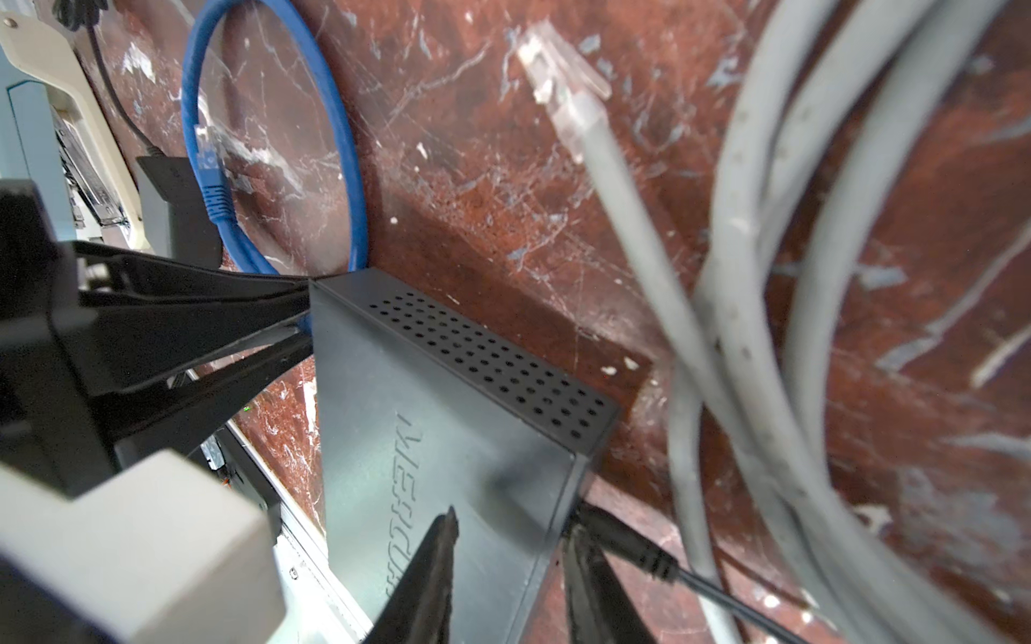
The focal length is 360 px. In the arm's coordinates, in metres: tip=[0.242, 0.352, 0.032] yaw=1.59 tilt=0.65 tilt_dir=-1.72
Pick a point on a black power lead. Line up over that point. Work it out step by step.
Black power lead: pixel (614, 535)
Going straight down, the gripper lands at: (504, 525)
Offset right in the picture: about 0.025 m
Offset up in the picture: about 0.002 m
Picture right, in the arm's axes = (cos(yaw), sin(yaw)) = (cos(1.59), sin(1.59)) = (-0.019, 1.000)
Picture up, in the arm's axes = (-sin(yaw), cos(yaw)) = (-1.000, -0.019)
Move = offset right * picture right + offset up * picture up = 0.025 * (-0.019, 1.000) + 0.002 * (-1.000, -0.019) = (-0.002, 0.025) m
Goal = tip + move = (0.242, 0.352) + (-0.002, 0.025) = (0.240, 0.377) m
Distance to move = sqrt((-0.002)^2 + 0.025^2) = 0.025 m
Lined up to begin with (within 0.02 m)? 0.025 >= 0.02, so no
